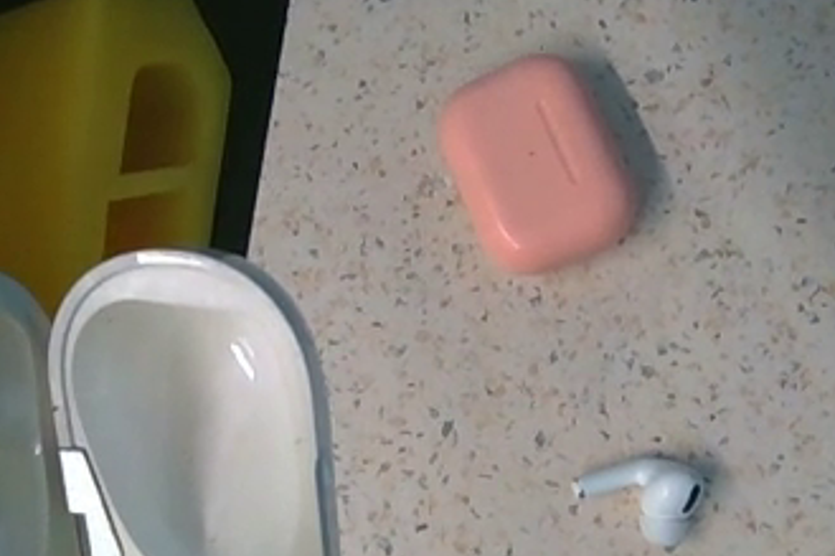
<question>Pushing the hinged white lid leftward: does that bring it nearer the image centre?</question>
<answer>no</answer>
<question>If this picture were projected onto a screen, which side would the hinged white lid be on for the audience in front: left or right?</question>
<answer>left</answer>
